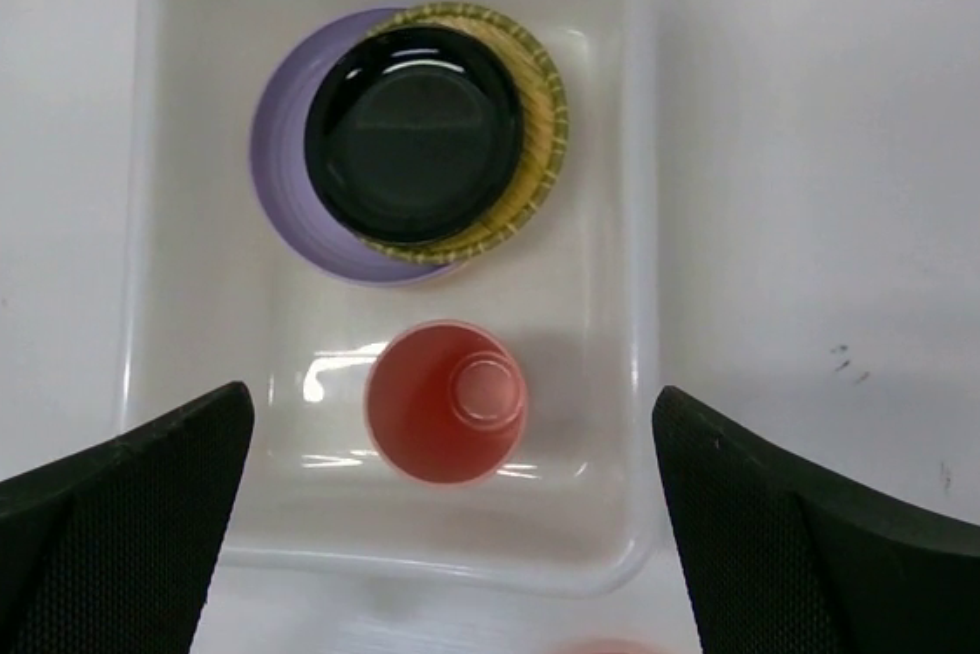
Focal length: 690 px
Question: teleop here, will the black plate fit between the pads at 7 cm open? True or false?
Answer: false

